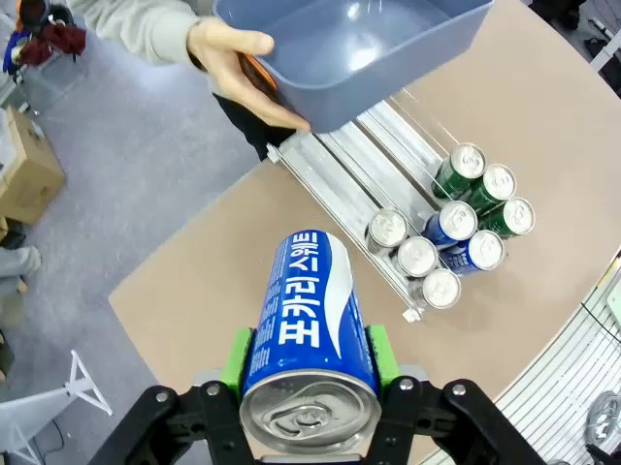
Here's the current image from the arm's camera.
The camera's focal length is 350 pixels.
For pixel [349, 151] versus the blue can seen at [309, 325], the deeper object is pixel [349, 151].
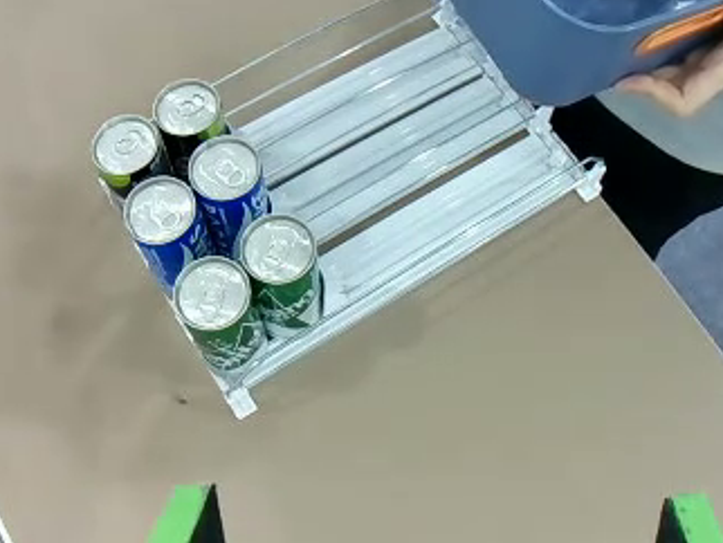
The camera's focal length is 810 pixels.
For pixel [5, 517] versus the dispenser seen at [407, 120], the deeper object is the dispenser seen at [407, 120].
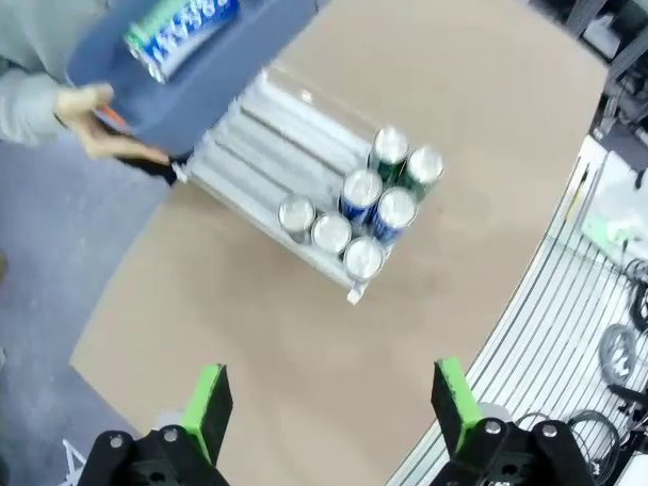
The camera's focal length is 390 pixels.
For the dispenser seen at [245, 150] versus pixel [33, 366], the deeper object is pixel [33, 366].
